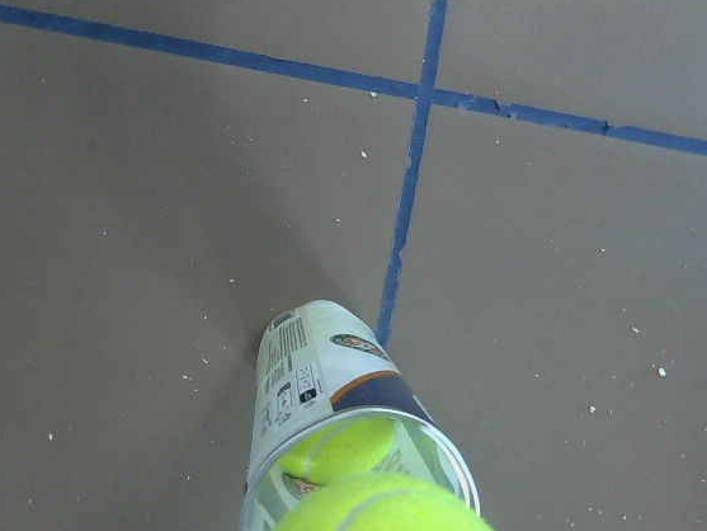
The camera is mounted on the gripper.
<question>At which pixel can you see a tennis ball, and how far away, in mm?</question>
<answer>(x=387, y=527), 140 millimetres</answer>
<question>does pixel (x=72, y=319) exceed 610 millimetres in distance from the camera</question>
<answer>no</answer>
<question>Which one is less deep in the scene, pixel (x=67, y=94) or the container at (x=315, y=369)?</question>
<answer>the container at (x=315, y=369)</answer>
